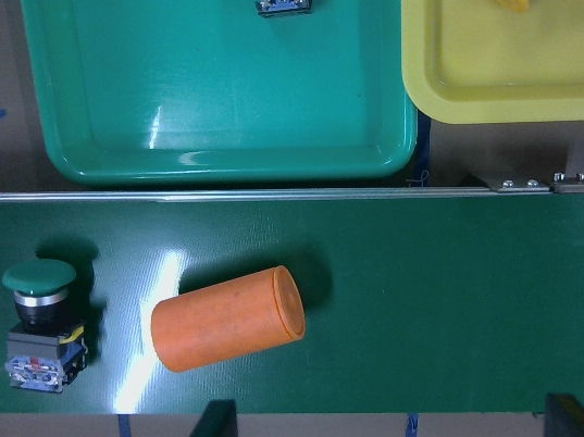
Which direction, right or left, would a robot push the smooth orange cylinder located at (250, 313) to get it to the domed green cap located at (39, 277)?
Answer: Left
With the gripper camera view in mind, would the smooth orange cylinder located at (250, 313) be narrower than 9 cm? True or false?
Answer: True
